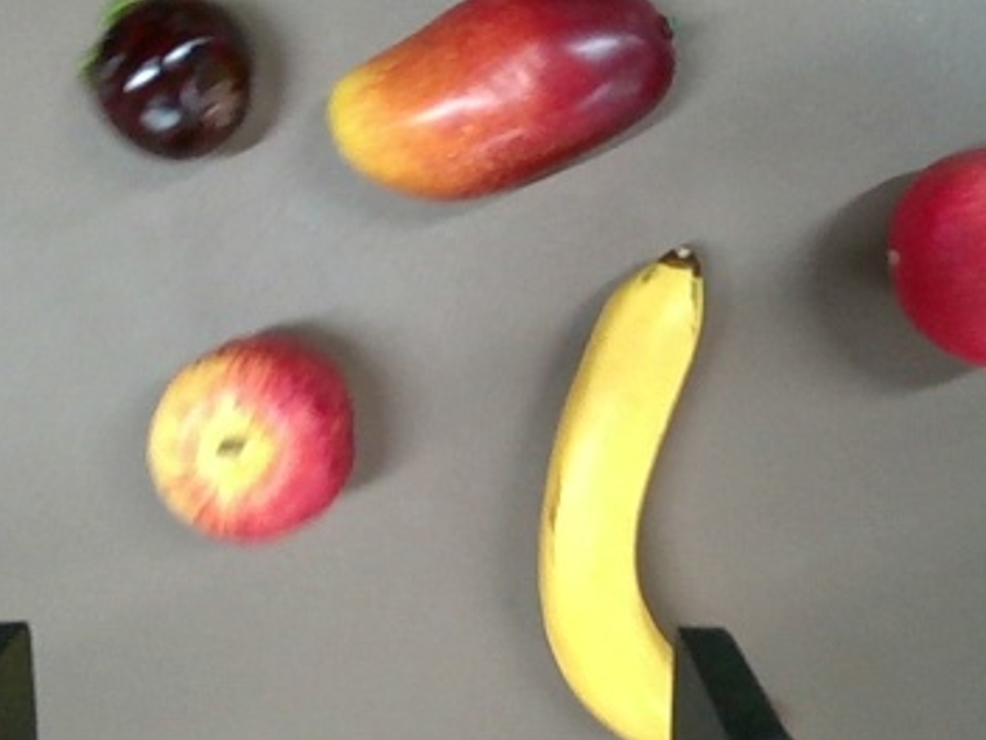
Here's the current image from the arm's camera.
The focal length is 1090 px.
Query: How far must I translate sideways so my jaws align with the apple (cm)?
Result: Left 4.8 cm.
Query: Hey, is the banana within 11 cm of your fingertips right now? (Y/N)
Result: N.
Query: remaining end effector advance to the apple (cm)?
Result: 21.0 cm.
